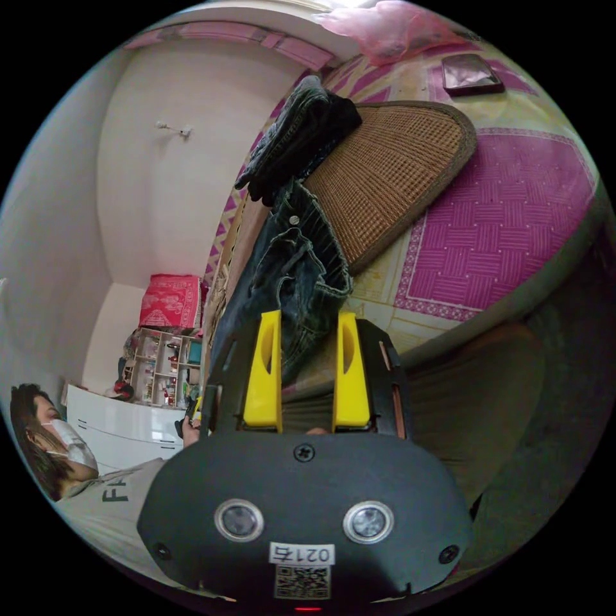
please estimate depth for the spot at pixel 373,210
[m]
The camera is 0.195 m from the spot at pixel 373,210.
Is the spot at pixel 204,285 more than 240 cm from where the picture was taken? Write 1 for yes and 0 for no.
1
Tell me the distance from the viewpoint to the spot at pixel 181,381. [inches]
The spot at pixel 181,381 sits about 105.9 in away.
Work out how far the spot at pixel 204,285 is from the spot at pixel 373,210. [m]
Close to 3.808 m.
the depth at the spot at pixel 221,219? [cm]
Close to 219.2 cm.
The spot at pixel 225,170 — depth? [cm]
Estimated at 161.7 cm.
